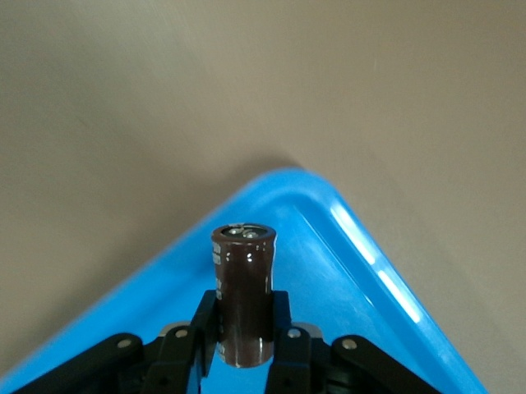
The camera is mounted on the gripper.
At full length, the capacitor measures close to 0.07 meters.
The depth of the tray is 0.19 meters.
